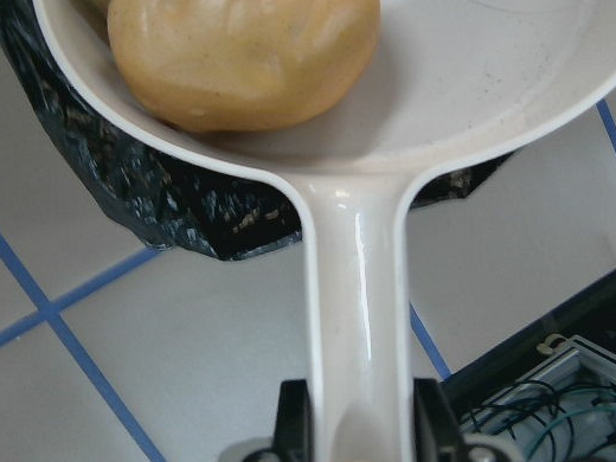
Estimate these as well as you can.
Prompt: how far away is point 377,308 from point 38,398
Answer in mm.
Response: 382 millimetres.

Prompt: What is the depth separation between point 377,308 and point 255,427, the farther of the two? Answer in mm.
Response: 324 millimetres.

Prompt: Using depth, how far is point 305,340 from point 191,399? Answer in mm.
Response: 105 millimetres.

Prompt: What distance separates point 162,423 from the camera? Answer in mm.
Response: 459 millimetres.

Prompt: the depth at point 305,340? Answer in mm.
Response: 469 millimetres.

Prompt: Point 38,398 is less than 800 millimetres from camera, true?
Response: Yes.

